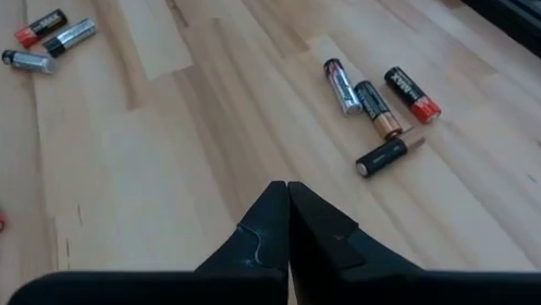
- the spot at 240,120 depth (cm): 27
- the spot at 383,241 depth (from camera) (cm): 22
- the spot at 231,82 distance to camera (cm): 29
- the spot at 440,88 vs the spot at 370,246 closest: spot at 370,246
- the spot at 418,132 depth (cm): 25
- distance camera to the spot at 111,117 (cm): 27
